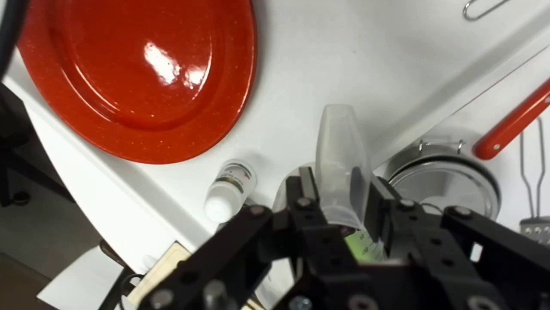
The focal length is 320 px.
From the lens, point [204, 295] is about 0.08 m away.
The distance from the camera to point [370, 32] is 0.27 m.
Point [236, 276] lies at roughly 0.10 m from the camera.
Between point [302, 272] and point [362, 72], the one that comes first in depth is point [302, 272].
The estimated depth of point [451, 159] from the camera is 0.28 m.
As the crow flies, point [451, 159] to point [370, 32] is 0.13 m.
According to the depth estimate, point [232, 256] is 0.10 m from the camera.
